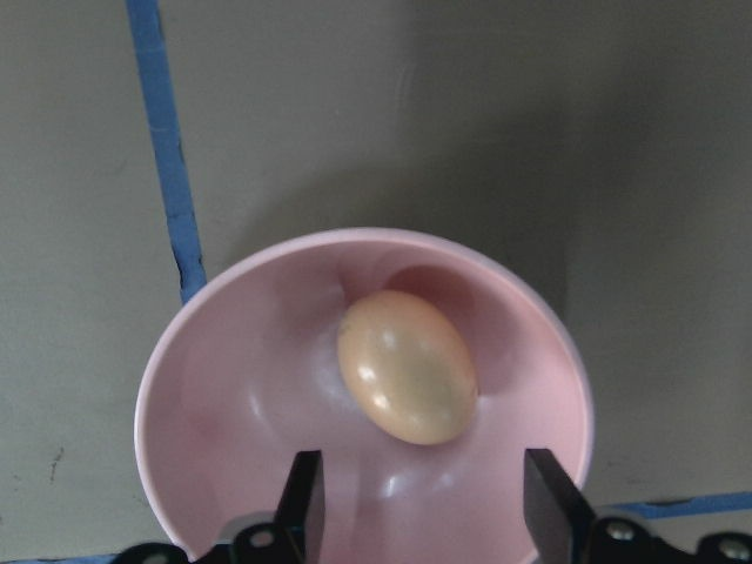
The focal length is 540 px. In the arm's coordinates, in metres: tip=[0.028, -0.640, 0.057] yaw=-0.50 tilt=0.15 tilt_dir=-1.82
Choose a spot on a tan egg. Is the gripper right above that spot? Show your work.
Tan egg: at (405, 363)
Where the gripper would land: (414, 438)
Error right in the image: about -0.002 m
Error up in the image: about 0.027 m
Image right, in the arm's axes = (cos(yaw), sin(yaw)) = (cos(-0.50), sin(-0.50)) = (0.878, -0.479)
Image up, in the arm's axes = (-sin(yaw), cos(yaw)) = (0.479, 0.878)
Move = error right * image right + error up * image up = -0.002 * (0.878, -0.479) + 0.027 * (0.479, 0.878) = (0.011, 0.025) m
Target = tip + move = (0.028, -0.640) + (0.011, 0.025) = (0.039, -0.615) m
Length of the move = sqrt(0.011^2 + 0.025^2) = 0.027 m
Lined up (within 0.02 m)? 0.027 >= 0.02, so no
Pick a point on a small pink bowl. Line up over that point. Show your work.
Small pink bowl: at (241, 393)
Where the gripper would land: (414, 438)
Error right in the image: about -0.060 m
Error up in the image: about 0.010 m
Image right, in the arm's axes = (cos(yaw), sin(yaw)) = (cos(-0.50), sin(-0.50)) = (0.878, -0.479)
Image up, in the arm's axes = (-sin(yaw), cos(yaw)) = (0.479, 0.878)
Move = error right * image right + error up * image up = -0.060 * (0.878, -0.479) + 0.010 * (0.479, 0.878) = (-0.048, 0.038) m
Target = tip + move = (0.028, -0.640) + (-0.048, 0.038) = (-0.020, -0.602) m
Length of the move = sqrt((-0.048)^2 + 0.038^2) = 0.061 m
Lined up already (within 0.02 m)? 0.061 >= 0.02, so no
